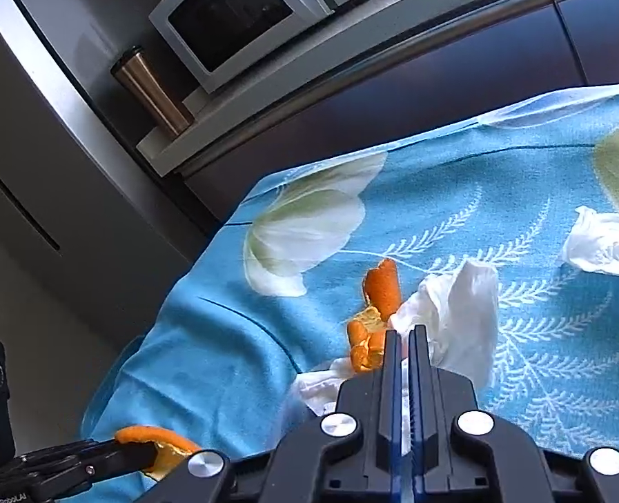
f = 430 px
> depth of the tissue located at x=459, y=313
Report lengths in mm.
162 mm
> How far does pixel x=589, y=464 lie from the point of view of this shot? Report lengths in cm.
6 cm
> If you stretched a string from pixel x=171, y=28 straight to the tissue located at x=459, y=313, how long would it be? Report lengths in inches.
35 in
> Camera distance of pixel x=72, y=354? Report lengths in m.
1.42 m
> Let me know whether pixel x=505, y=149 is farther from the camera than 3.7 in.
yes
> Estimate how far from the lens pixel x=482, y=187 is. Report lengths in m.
0.24 m
